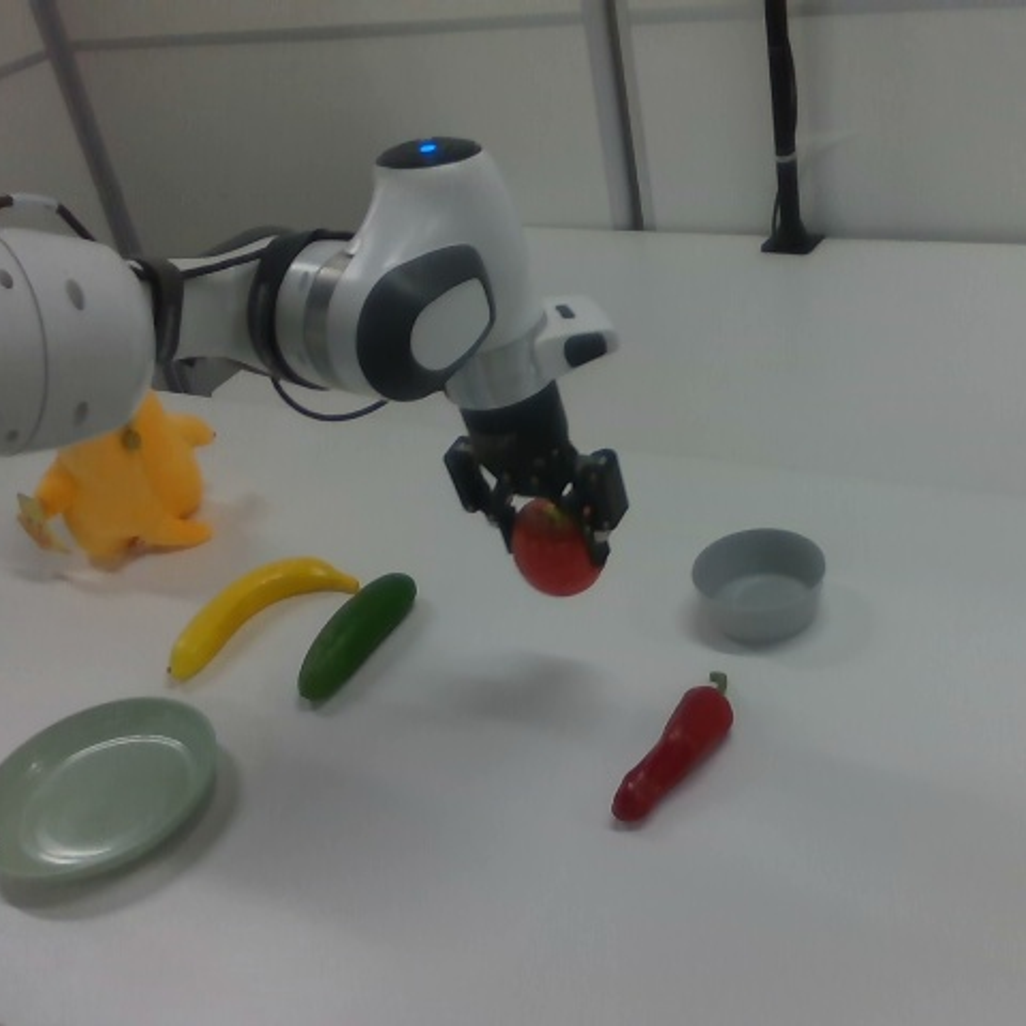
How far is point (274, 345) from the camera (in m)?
0.826
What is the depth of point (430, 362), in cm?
80.4
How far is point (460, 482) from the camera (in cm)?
102.1
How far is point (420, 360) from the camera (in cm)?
79.7
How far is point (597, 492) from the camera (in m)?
0.964
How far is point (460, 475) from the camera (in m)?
1.016
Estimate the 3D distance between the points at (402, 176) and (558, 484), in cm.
26.9
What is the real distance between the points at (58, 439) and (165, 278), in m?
0.184
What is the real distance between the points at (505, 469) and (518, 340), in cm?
13.2
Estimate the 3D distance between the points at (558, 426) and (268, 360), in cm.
21.7
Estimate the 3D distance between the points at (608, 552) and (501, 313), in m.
0.232
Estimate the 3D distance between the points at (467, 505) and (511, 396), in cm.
16.0
